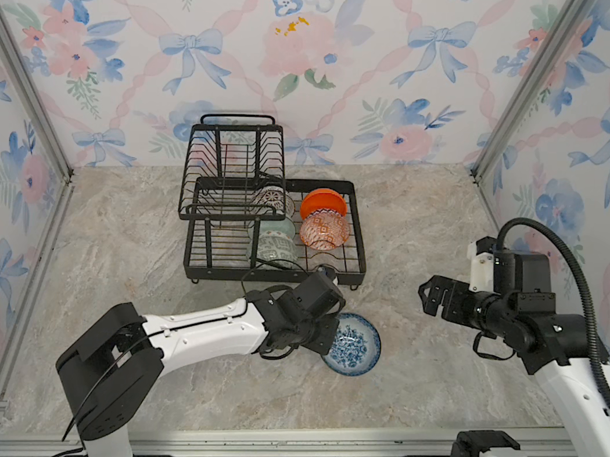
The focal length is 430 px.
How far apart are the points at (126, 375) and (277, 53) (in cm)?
79.6
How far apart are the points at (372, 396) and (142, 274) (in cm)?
56.6
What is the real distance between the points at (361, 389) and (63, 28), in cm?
98.1
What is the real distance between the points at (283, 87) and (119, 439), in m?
0.827
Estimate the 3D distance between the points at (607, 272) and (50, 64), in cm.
125.2
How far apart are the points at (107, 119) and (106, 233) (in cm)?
29.9
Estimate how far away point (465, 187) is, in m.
1.202
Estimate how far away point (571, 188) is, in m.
0.925
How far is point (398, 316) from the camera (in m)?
0.953
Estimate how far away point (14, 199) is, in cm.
101.0
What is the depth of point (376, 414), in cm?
82.6
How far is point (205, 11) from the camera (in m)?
0.927
